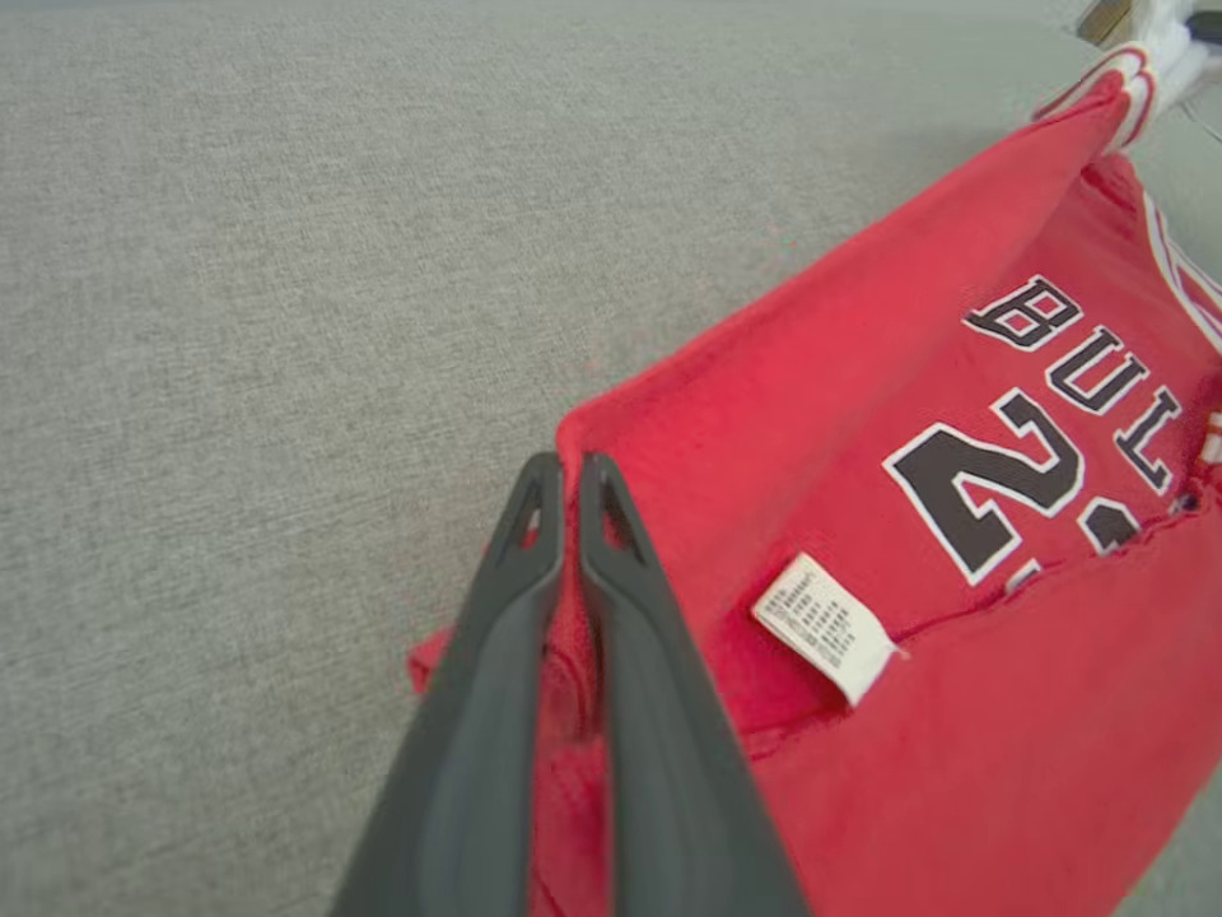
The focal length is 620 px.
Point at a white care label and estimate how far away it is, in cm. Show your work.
Location: (814, 615)
Endpoints: (776, 581), (878, 673)
Size in pixels = √((878 − 776)² + (673 − 581)²) = 137 px
True size ≈ 3.3 cm
Depth = focal length × true size ÷ size in pixels = 620 × 3.3 ÷ 137 = 14.9 cm
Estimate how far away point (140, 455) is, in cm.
14.5
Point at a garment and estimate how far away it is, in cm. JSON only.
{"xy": [1001, 418], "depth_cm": 21.0}
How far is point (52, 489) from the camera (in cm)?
13.7
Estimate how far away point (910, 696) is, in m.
0.15
